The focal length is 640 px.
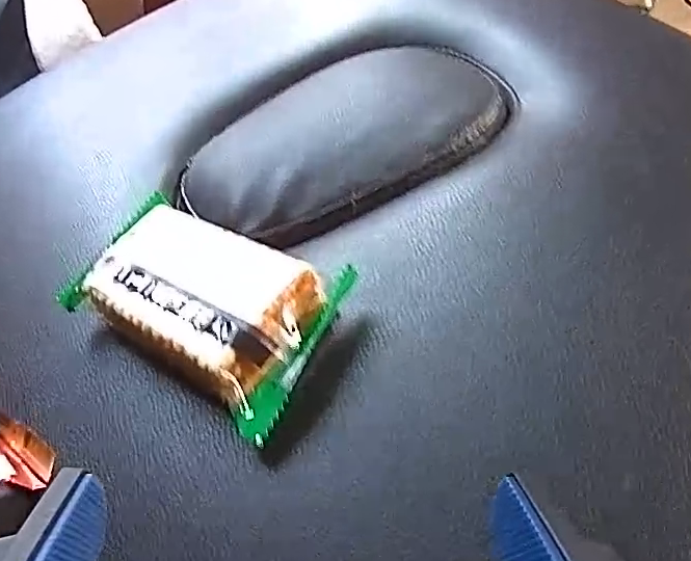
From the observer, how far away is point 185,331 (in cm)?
20.0

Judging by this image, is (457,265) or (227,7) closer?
(457,265)

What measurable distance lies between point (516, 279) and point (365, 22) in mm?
217

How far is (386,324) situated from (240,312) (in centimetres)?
4.7

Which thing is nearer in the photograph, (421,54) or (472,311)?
(472,311)

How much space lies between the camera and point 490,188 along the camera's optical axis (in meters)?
0.239

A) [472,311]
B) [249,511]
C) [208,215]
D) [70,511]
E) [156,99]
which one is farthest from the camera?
[156,99]

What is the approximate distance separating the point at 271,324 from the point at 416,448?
5.8 centimetres

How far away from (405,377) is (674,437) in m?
0.083

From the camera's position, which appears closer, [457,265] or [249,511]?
[249,511]

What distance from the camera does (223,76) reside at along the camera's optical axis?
355mm

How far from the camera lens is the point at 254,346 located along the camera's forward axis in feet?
0.628

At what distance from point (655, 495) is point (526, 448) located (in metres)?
0.039

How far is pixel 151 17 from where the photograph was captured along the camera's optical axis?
457mm

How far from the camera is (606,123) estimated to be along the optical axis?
0.816 feet

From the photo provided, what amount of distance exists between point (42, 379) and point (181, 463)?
81 millimetres

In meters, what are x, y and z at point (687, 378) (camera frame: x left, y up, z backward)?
(-0.100, -0.028, -0.166)

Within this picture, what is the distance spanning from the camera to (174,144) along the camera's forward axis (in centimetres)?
31.9

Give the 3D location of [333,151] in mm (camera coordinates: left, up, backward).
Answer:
(5, 57, -279)

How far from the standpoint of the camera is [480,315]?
20.1 cm

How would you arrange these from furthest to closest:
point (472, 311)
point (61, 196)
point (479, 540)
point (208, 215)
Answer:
1. point (61, 196)
2. point (208, 215)
3. point (472, 311)
4. point (479, 540)

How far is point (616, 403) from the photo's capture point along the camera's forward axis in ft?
0.552

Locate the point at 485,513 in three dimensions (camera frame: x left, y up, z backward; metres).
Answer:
(-0.038, -0.061, -0.157)
